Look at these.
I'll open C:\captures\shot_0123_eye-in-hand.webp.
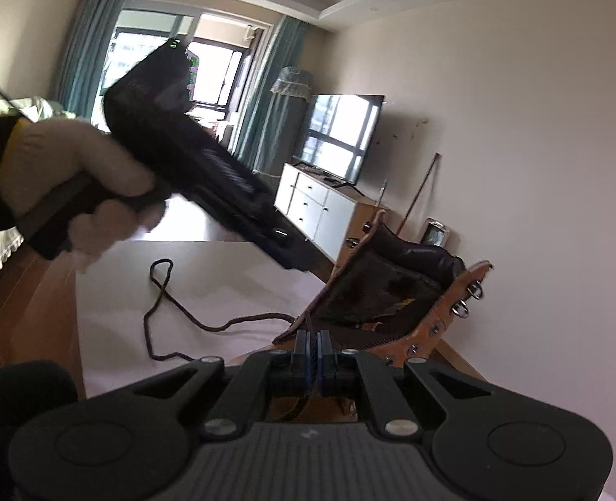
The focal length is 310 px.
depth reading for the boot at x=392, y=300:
29.4 cm.
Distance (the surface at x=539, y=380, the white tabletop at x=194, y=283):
150.5 cm.
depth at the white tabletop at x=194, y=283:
42.0 cm.
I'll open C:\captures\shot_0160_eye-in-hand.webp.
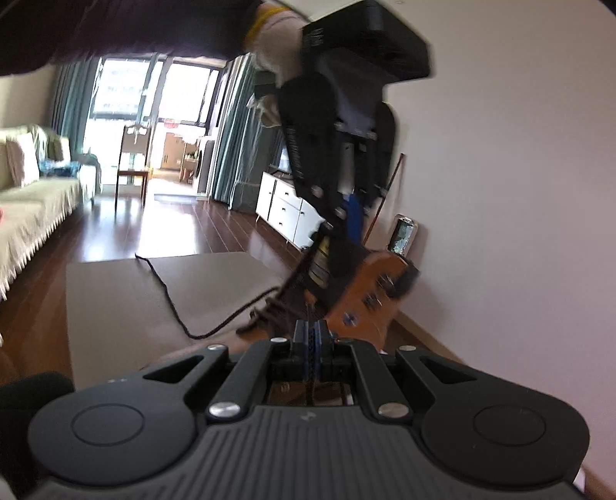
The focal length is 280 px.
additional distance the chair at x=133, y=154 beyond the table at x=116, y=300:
236.7 cm.
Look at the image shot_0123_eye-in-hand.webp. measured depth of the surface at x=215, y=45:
376.2 cm.
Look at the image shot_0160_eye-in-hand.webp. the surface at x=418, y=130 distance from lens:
165.3 cm.
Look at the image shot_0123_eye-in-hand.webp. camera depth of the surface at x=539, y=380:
105.5 cm.
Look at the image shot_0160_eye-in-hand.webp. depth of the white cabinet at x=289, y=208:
246.3 cm.
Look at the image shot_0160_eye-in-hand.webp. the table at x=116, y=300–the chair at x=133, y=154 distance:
318.0 cm.
